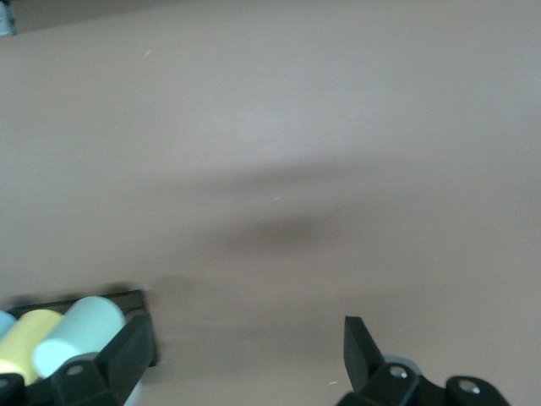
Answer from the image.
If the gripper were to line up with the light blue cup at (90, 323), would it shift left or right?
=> left
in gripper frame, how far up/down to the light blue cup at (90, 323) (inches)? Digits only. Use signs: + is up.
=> -4.6
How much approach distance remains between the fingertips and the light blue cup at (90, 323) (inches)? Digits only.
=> 9.0
